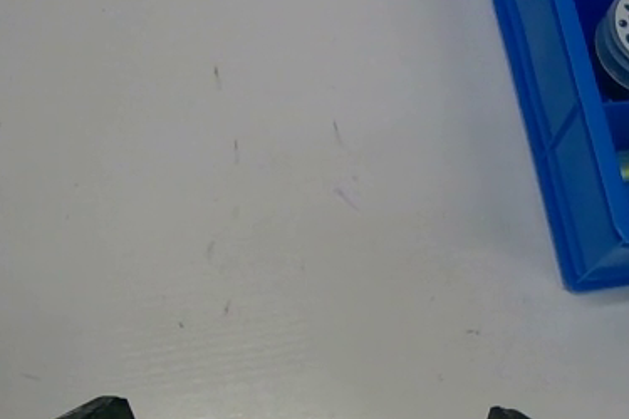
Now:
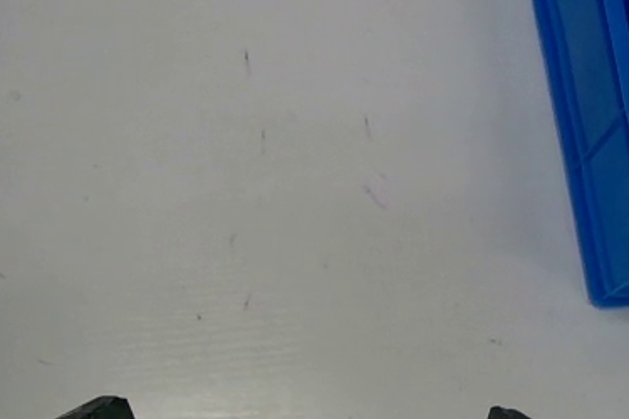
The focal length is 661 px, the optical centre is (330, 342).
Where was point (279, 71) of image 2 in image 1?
[248, 83]
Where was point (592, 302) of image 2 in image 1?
[567, 287]
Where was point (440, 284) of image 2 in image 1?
[415, 279]
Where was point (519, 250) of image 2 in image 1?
[491, 241]
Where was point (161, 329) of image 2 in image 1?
[145, 338]
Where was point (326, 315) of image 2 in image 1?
[304, 316]
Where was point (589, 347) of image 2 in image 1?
[566, 332]
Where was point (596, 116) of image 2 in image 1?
[556, 105]
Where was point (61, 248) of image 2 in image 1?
[44, 266]
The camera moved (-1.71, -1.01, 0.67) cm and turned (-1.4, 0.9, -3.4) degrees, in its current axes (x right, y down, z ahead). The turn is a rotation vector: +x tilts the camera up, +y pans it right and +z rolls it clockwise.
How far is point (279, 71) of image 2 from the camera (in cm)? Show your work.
Match in image 1: (248, 83)
Lens distortion: small
Without the rotation = (248, 83) rotated by (1.4, -0.9, 3.4) degrees = (253, 59)
Disparity in x = 253 - 279 = -26 px
Pixels from centre = 253 - 330 = -77 px
Depth = (focal length · move right - pixels from centre · move ahead) / disparity = (661 · (-1.71) - (-77) · 0.67) / (-26) = (-1130.31 - (-51.59)) / (-26) = -1078.72 / (-26) = 41.5 cm
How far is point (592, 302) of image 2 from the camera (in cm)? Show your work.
Match in image 1: (567, 287)
Lens distortion: small
Without the rotation = (567, 287) rotated by (1.4, -0.9, 3.4) degrees = (559, 285)
Disparity in x = 559 - 592 = -33 px
Pixels from centre = 559 - 330 = 229 px
Depth = (focal length · move right - pixels from centre · move ahead) / disparity = (661 · (-1.71) - 229 · 0.67) / (-33) = (-1130.31 - 153.43) / (-33) = -1283.74 / (-33) = 38.9 cm
